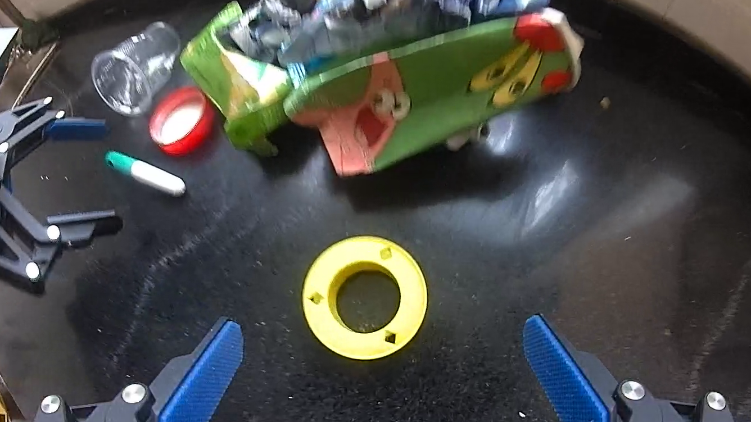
The breadth of the yellow tape spool seen at (348, 257) is about 2.2 inches.
The yellow tape spool seen at (348, 257) lies at a distance from the red lid seen at (180, 125) of about 6.6 inches.
Measured from the camera, the red lid is 8.4 inches away.
